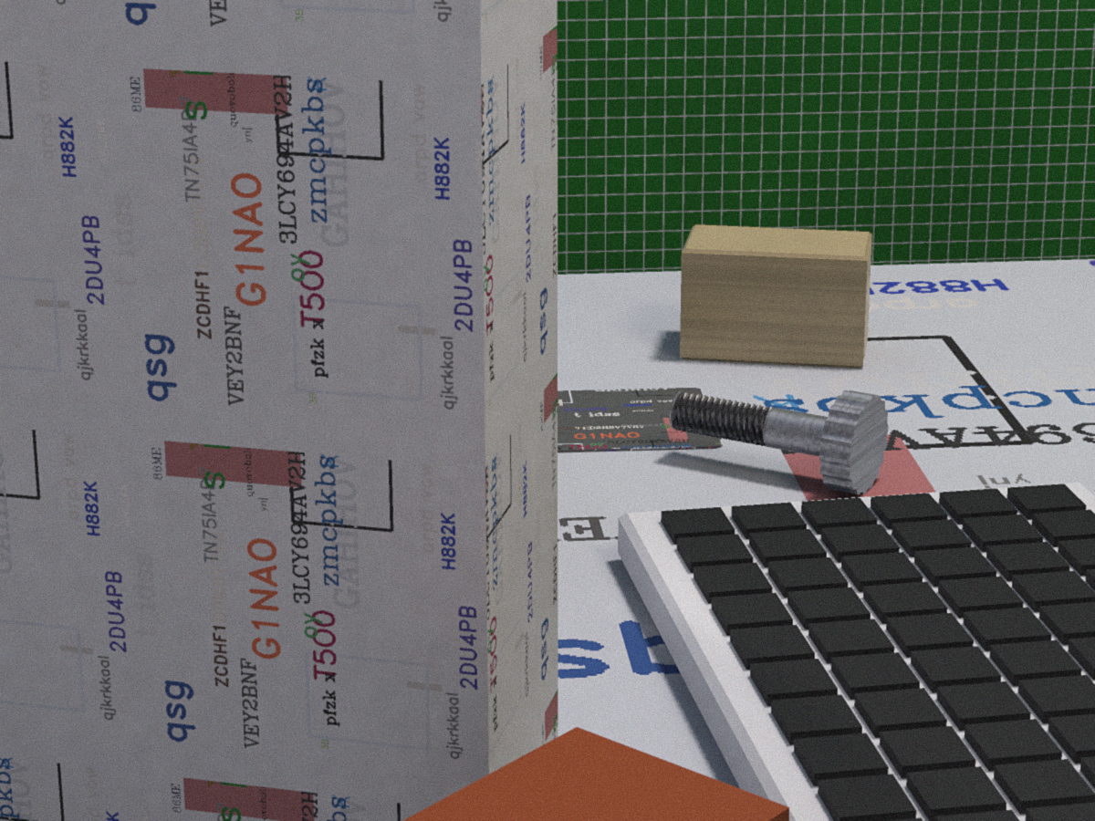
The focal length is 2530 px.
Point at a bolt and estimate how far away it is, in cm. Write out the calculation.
Location: (830, 438)
Edge pixels: (669, 409), (885, 447)
Span in the image = sqrt((885 - 669)^2 + (447 - 409)^2) = 219 px
Actual span: about 6.4 cm
Distance = focal length * actual span / span in the image = 2530 * 6.4 / 219 = 73.9 cm
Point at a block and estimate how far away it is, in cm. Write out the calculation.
Location: (776, 296)
Edge pixels: (681, 292), (868, 300)
Span in the image = sqrt((868 - 681)^2 + (300 - 292)^2) = 187 px
Actual span: about 6.1 cm
Distance = focal length * actual span / span in the image = 2530 * 6.1 / 187 = 82.5 cm
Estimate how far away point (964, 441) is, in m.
0.762
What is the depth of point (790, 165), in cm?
118.9
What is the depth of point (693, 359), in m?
0.835
